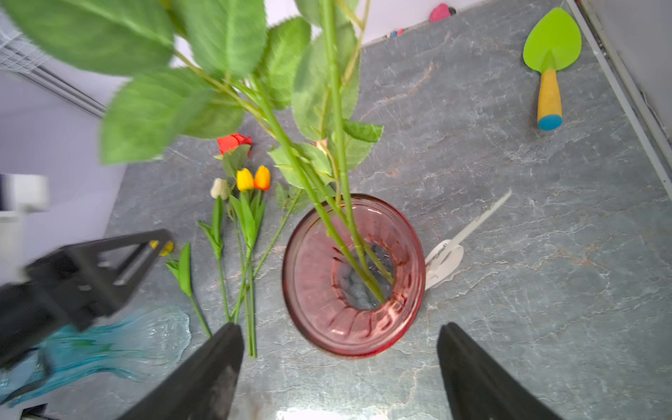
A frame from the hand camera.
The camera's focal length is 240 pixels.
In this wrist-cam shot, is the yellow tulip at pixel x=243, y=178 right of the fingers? No
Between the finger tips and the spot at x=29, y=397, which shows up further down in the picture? The spot at x=29, y=397
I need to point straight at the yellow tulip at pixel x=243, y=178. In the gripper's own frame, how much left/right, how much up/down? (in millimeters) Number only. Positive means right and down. (-190, 78)
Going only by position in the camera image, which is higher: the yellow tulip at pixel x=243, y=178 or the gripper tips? The yellow tulip at pixel x=243, y=178
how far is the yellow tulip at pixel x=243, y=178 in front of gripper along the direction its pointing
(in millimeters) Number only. 375
